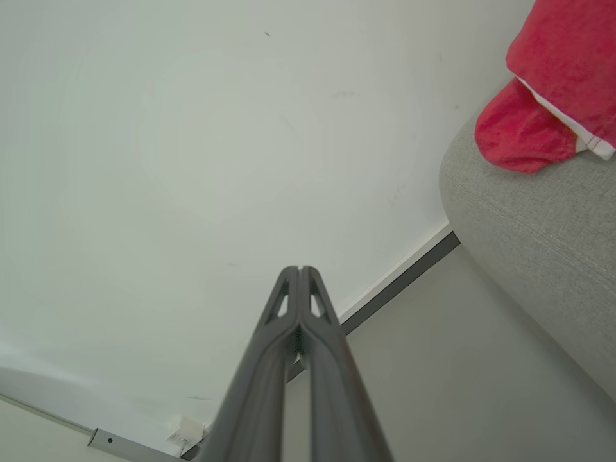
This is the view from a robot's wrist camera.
Need to know if the point at (262, 92) is further from the camera than the point at (67, 312).
Answer:
nope
In terms of distance from the camera, does the point at (133, 430) exceed the point at (459, 39)?
Answer:
yep
Let me know the depth of the point at (169, 25). (in centimetres) Just the number.
Answer:
52.7
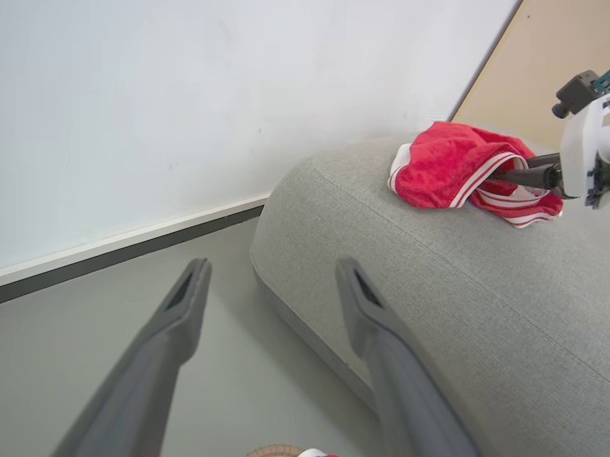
Need to know if the point at (114, 137) is further from the camera than the point at (169, 233).
Answer:
nope
In terms of distance from the camera, does the point at (477, 57) exceed the point at (256, 94)?
Answer:
yep
Let me know the depth of the point at (276, 294). (in centimetres) Just the number.
Answer:
53.9
